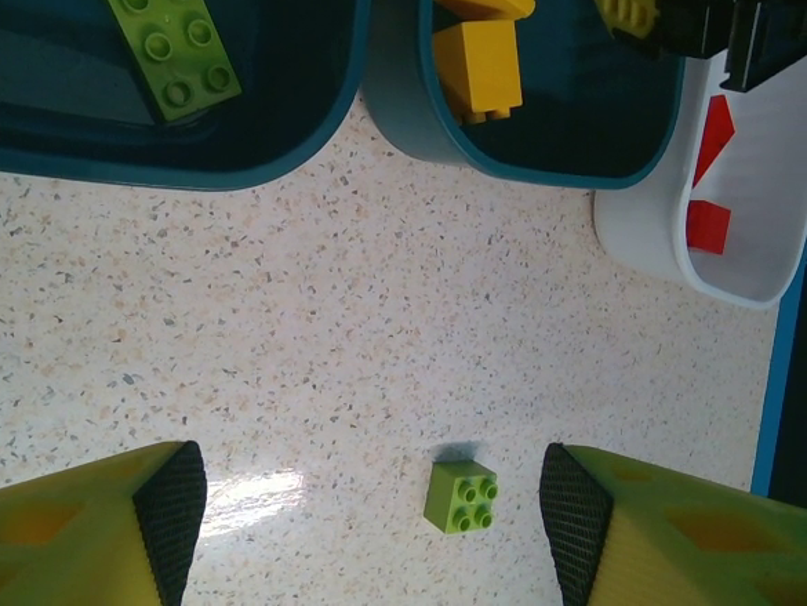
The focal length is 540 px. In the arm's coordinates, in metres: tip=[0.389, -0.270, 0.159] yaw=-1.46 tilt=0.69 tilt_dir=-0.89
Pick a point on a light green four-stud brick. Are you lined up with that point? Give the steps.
Light green four-stud brick: pixel (462, 496)
Going straight down, the gripper lands at: (168, 324)
Gap right in the picture ≈ 0.137 m
Gap up in the picture ≈ -0.105 m
Picture right, in the arm's axes = (cos(yaw), sin(yaw)) = (cos(-1.46), sin(-1.46)) = (0.111, -0.994)
Picture up, in the arm's axes = (-sin(yaw), cos(yaw)) = (0.994, 0.111)
Move = gap right × picture right + gap up × picture up = 0.137 × (0.111, -0.994) + (-0.105) × (0.994, 0.111) = (-0.089, -0.148) m
Goal = tip + move = (0.389, -0.270) + (-0.089, -0.148) = (0.300, -0.418) m
Length of the move = √((-0.089)² + (-0.148)²) = 0.173 m
Lined up (within 0.02 m)? 0.173 ≥ 0.02, so no
